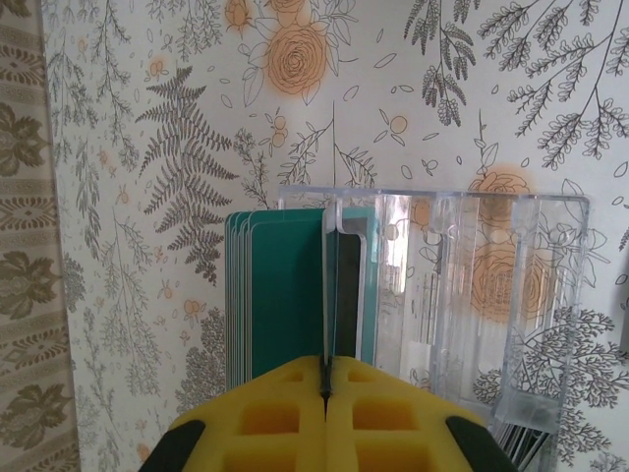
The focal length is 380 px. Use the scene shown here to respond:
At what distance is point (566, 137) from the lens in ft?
0.559

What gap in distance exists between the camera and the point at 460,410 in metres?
0.066

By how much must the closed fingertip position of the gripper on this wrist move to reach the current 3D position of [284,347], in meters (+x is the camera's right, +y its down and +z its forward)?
(-0.012, 0.000, 0.025)

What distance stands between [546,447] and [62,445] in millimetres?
486

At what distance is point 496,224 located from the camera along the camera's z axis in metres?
0.188

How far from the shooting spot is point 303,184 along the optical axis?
23.7cm

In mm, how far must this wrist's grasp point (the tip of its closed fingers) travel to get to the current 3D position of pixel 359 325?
47

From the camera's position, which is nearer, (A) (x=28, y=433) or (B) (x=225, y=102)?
(B) (x=225, y=102)

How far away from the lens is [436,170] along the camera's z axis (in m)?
0.199

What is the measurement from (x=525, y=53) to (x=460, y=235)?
0.089 m

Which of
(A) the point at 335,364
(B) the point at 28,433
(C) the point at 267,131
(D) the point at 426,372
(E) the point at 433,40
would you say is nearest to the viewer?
(A) the point at 335,364

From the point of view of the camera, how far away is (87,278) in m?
0.360

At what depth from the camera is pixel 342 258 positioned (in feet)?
0.430

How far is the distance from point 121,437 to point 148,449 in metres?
0.040

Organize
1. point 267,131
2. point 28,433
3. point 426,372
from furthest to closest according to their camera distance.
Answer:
point 28,433 > point 267,131 > point 426,372

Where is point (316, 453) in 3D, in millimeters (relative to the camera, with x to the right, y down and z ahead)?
(0, 32, 55)

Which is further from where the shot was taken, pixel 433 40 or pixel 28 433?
pixel 28 433

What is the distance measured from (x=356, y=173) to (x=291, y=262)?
4.55 inches

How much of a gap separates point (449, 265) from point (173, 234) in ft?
0.677

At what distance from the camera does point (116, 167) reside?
321mm

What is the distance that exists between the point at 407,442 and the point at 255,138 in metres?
0.222

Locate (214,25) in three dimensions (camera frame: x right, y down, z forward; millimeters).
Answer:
(-69, -142, 255)

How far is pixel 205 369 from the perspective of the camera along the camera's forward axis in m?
0.298

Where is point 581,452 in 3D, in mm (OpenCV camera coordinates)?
(126, 104, 182)

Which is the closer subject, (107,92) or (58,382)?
(107,92)

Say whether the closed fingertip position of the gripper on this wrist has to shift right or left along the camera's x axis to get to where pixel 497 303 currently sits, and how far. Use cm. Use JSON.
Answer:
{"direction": "right", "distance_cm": 8.9}

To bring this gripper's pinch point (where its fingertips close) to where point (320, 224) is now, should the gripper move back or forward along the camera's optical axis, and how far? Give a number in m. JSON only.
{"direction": "forward", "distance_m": 0.027}
